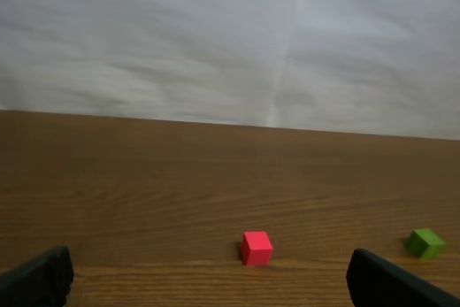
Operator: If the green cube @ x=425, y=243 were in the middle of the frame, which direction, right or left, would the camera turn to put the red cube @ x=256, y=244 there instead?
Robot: left
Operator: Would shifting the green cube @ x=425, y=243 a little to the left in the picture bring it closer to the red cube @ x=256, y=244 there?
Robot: yes
